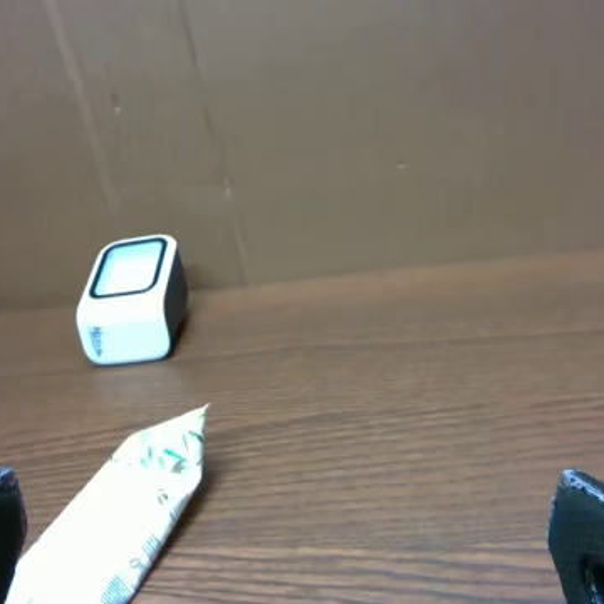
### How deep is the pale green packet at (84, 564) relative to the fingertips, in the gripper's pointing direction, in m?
0.125m forward.

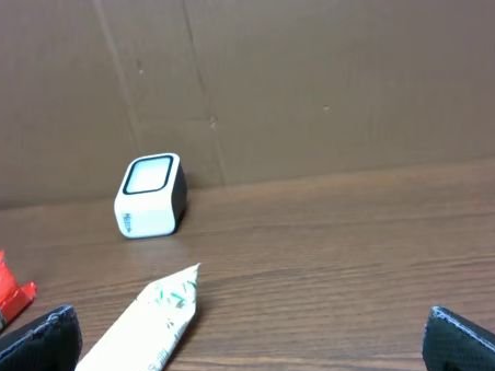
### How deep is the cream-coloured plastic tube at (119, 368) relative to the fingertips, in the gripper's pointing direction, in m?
0.125m forward.

